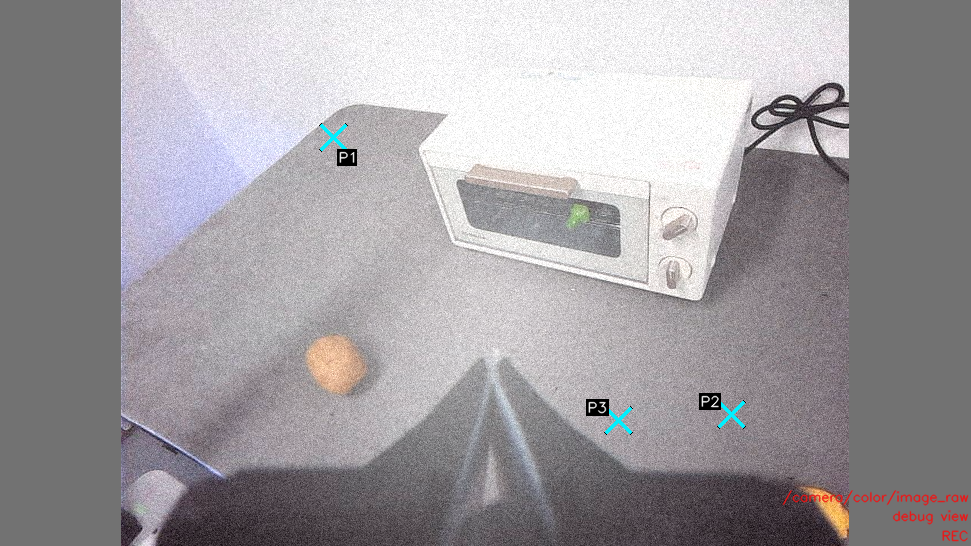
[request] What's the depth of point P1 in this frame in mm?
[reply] 1112
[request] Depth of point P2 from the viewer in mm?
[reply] 552
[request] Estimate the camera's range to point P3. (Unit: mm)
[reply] 569
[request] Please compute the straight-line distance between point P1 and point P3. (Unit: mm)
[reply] 860
